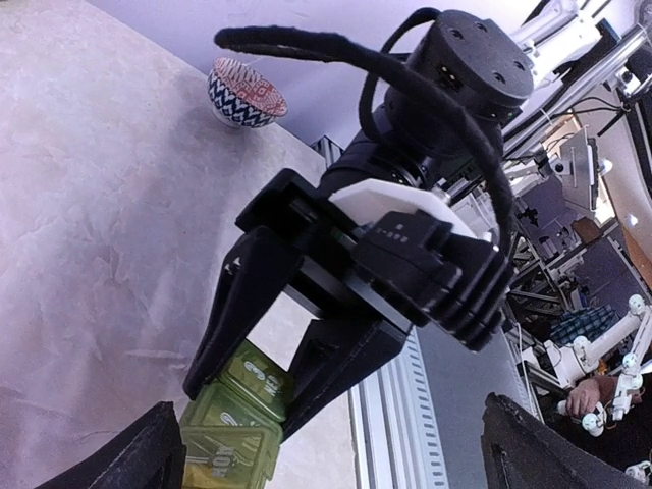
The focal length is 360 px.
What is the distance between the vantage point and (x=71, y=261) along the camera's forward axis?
19.0cm

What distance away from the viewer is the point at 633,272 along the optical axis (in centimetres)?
254.0

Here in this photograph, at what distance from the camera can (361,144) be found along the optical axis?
19.3 centimetres

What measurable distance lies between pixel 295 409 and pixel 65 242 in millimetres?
179

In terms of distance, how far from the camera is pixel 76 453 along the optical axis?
0.421 feet

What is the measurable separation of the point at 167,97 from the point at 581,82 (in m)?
0.749

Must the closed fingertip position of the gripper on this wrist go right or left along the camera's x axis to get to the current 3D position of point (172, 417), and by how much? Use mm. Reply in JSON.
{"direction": "left", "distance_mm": 47}

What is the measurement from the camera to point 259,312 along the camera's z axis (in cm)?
13.9

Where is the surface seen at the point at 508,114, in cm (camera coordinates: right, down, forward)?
(8.6, -6.2, 14.8)

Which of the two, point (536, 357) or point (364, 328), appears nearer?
point (364, 328)

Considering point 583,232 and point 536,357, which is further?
point 583,232

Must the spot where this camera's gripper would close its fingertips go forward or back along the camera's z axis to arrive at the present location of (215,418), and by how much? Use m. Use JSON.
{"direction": "forward", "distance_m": 0.031}

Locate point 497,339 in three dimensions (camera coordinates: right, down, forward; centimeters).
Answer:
(34.8, 19.4, 66.3)

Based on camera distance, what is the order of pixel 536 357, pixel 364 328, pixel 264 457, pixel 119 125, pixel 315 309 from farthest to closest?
pixel 536 357 > pixel 119 125 > pixel 315 309 > pixel 364 328 > pixel 264 457

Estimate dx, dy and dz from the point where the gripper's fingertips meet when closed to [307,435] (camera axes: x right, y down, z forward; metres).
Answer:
(-0.016, 0.089, 0.145)

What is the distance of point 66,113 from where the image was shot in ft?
0.808

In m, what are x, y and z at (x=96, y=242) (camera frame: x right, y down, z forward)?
(-0.157, -0.001, 0.211)

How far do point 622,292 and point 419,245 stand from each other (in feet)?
12.183

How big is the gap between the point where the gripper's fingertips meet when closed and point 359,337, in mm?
65

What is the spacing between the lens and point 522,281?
334.9 centimetres

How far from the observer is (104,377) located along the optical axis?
0.166 m

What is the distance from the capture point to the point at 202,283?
0.855ft

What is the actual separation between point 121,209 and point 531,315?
353.2cm

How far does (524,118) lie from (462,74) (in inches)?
25.06

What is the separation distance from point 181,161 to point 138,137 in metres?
0.051

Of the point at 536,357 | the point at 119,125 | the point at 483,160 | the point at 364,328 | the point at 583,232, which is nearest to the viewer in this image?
the point at 483,160

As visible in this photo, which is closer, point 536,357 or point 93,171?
point 93,171
